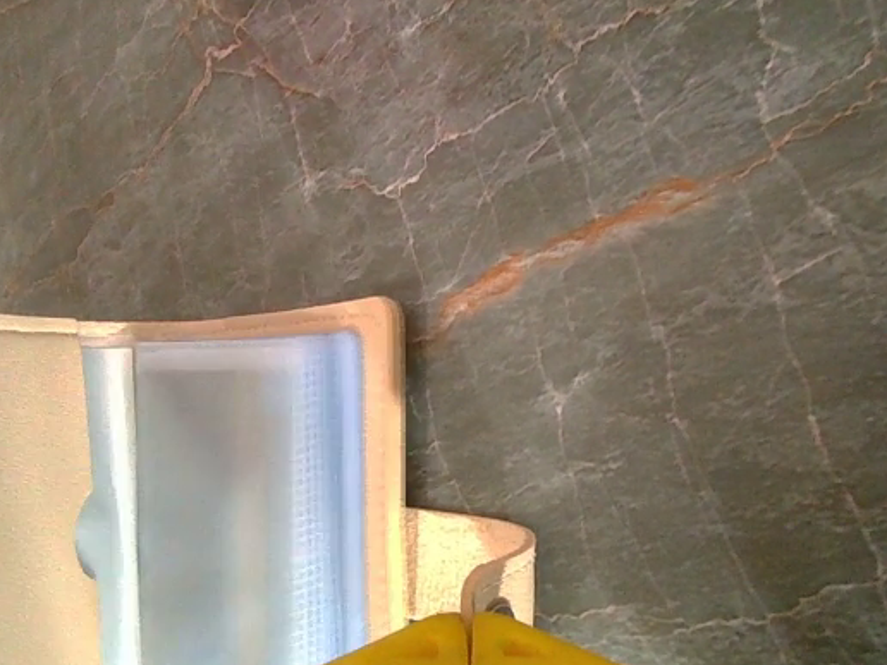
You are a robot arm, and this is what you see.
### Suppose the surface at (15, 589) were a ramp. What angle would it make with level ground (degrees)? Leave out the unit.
73

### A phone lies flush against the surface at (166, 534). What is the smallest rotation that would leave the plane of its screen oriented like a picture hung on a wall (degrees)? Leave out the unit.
82

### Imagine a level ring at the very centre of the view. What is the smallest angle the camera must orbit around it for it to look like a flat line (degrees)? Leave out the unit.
54

